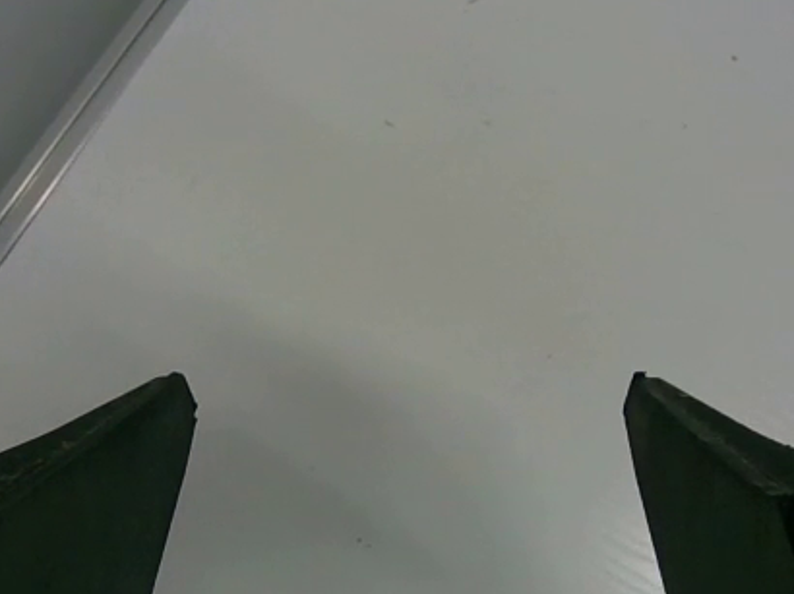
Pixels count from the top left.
Would moving the gripper 0.11 meters in its pointing direction leave it still before the metal strip at (47, 165)? (Y/N)
Y
gripper to the metal strip at (47, 165): go left or go right? Answer in a sentence.
That's left.
